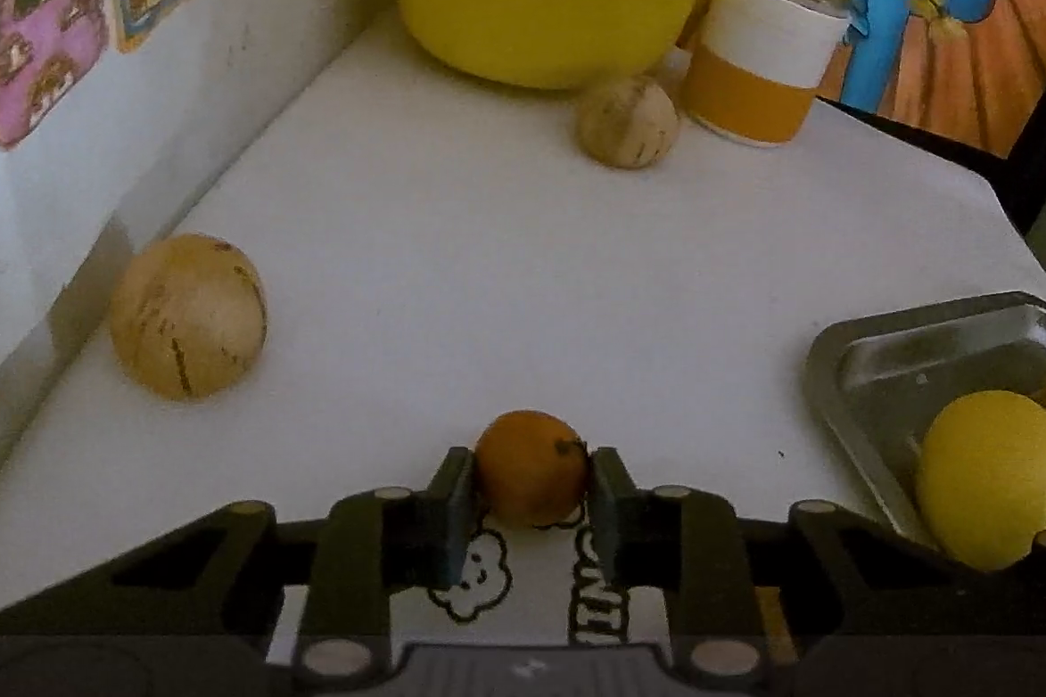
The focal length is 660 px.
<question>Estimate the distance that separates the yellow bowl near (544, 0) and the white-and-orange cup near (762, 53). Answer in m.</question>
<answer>Looks like 0.128 meters.</answer>
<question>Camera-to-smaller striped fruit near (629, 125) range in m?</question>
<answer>The smaller striped fruit near (629, 125) sits about 0.292 meters away.</answer>
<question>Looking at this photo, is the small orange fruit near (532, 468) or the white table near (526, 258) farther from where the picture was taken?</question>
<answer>The more distant is the white table.</answer>
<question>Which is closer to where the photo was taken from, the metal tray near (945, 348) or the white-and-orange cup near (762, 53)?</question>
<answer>The metal tray is closer.</answer>
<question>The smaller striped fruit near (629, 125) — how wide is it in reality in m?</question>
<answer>I'd say 0.051 meters.</answer>
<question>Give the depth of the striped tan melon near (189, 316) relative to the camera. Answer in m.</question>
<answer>About 0.152 meters.</answer>
